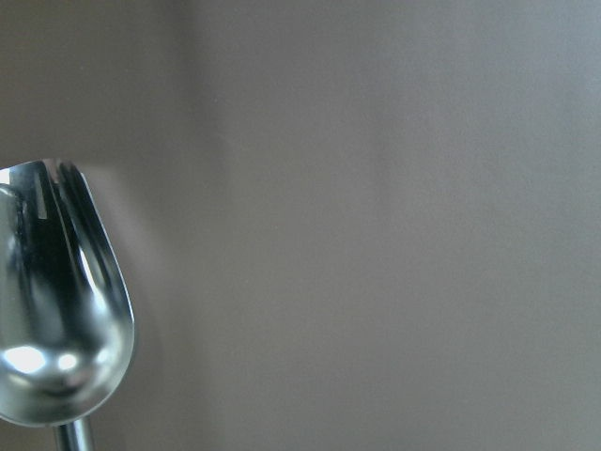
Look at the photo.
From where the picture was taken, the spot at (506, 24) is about 26.3 cm away.
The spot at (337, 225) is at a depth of 27.5 cm.
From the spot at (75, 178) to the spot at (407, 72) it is 20.4 cm.
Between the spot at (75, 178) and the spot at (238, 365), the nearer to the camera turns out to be the spot at (75, 178).
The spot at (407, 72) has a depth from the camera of 26.4 cm.
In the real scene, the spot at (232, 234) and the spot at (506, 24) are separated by 21.1 cm, point to point.
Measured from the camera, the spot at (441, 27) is 26.1 cm away.
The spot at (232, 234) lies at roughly 27.2 cm from the camera.
